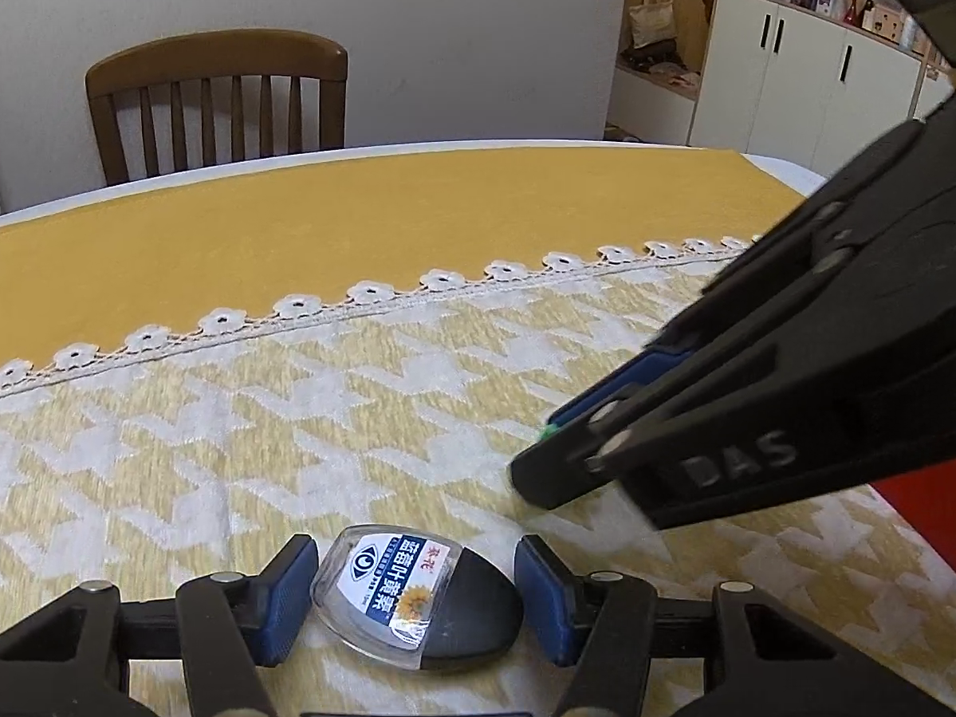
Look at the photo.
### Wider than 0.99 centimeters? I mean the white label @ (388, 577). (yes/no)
Yes.

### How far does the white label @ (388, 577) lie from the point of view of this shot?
The distance from the camera to the white label @ (388, 577) is 14 centimeters.

